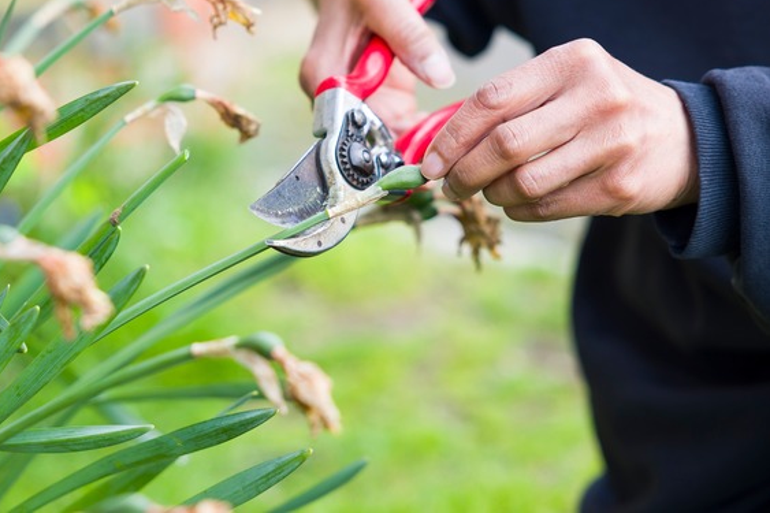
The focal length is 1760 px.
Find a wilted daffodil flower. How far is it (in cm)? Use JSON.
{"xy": [293, 372], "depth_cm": 71.8}
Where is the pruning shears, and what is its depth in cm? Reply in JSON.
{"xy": [348, 147], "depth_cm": 96.8}
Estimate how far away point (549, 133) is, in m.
0.84
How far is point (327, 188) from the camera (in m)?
0.96
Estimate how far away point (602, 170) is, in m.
0.87
